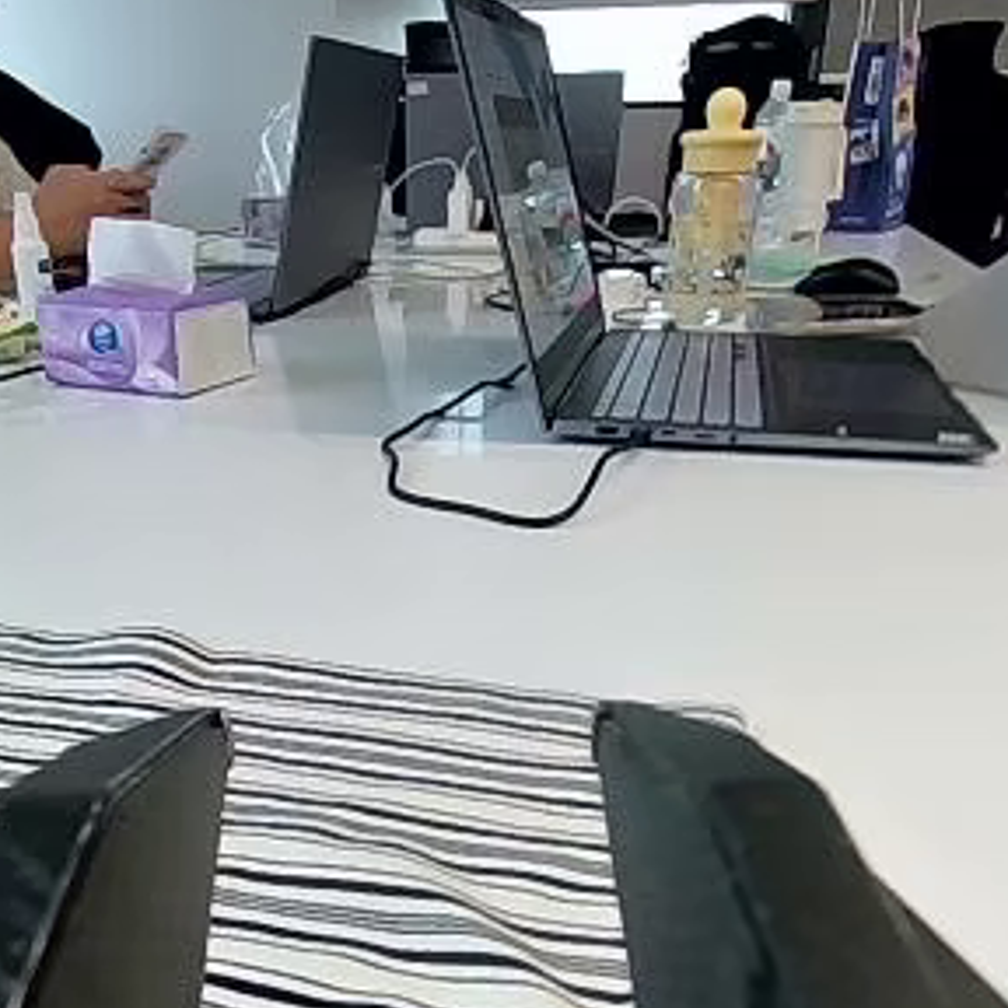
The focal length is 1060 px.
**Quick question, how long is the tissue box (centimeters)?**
15.0

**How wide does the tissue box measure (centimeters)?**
6.7

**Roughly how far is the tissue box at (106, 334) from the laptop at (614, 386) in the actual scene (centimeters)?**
36.1

